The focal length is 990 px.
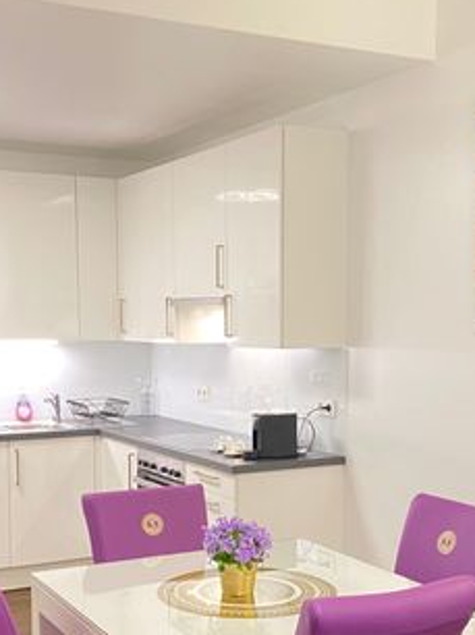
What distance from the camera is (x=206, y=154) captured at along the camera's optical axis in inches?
193

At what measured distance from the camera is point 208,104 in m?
4.77

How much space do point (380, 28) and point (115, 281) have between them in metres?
2.66

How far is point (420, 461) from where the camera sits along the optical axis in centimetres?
403

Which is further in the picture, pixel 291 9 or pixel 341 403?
pixel 341 403

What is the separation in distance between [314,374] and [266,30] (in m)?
1.75

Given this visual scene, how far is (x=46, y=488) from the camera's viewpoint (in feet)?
18.0

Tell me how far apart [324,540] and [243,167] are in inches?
69.1

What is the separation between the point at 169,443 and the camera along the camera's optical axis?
16.5ft

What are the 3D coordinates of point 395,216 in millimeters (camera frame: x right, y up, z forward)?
(656, 413, 4176)

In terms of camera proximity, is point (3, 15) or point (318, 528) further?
point (318, 528)

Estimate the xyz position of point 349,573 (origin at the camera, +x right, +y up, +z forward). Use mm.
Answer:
(332, -757, 2859)

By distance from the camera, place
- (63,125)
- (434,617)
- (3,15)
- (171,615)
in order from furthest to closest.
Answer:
(63,125) → (3,15) → (171,615) → (434,617)

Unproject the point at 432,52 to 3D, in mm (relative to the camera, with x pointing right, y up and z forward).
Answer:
(754, 1014, 3950)

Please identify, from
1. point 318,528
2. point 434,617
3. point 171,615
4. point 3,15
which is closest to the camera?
point 434,617

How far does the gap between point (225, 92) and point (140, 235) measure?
1.38m

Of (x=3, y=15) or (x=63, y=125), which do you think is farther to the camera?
(x=63, y=125)

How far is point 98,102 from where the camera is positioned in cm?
472

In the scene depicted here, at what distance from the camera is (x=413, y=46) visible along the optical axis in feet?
12.9

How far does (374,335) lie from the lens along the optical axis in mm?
4299

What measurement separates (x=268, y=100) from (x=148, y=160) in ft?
5.69

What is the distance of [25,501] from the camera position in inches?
214

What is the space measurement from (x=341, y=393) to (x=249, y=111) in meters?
1.48
